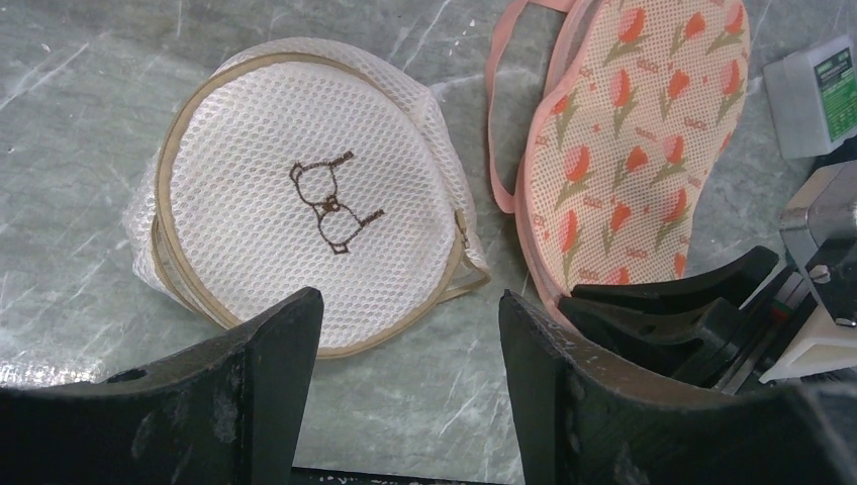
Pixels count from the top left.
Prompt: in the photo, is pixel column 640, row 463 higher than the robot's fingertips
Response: No

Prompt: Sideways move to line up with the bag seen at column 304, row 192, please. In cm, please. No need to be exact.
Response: Left 6 centimeters

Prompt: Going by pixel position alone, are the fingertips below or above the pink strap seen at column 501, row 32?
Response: Below

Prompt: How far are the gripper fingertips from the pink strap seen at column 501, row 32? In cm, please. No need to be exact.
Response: Approximately 26 centimeters

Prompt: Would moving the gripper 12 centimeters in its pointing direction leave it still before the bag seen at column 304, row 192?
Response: No

